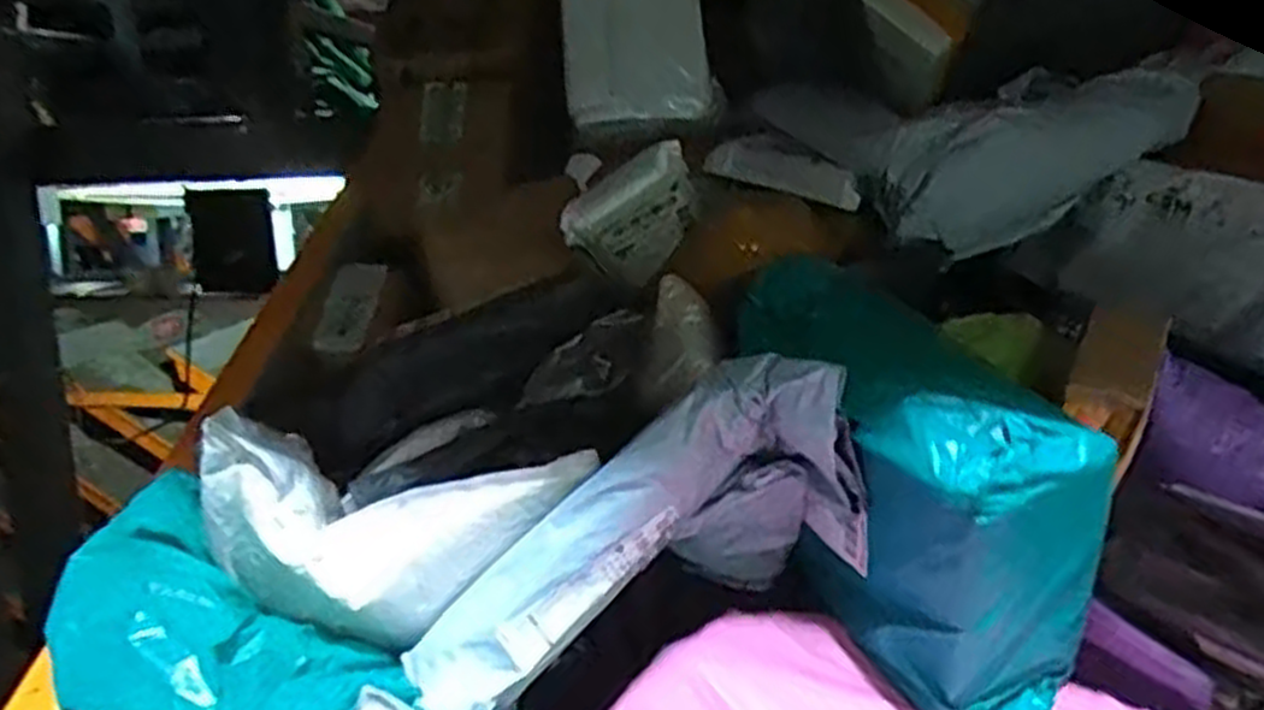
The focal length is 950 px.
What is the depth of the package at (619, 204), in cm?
72.7
